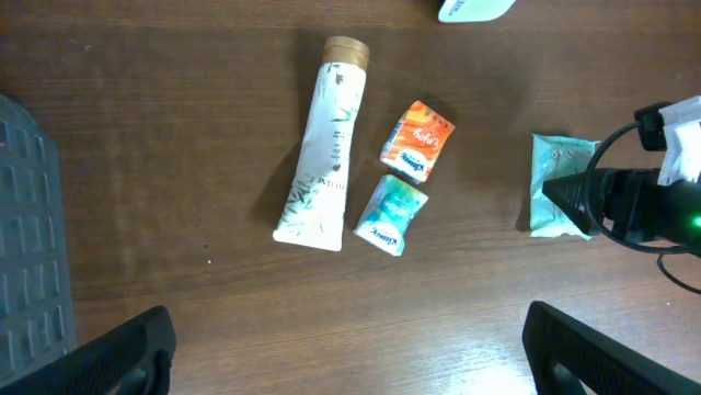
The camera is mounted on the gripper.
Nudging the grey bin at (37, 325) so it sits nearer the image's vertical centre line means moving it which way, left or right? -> Right
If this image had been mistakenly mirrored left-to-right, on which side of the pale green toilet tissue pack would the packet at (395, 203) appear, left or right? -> Right
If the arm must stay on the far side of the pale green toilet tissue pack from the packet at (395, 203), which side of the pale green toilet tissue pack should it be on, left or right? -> Right
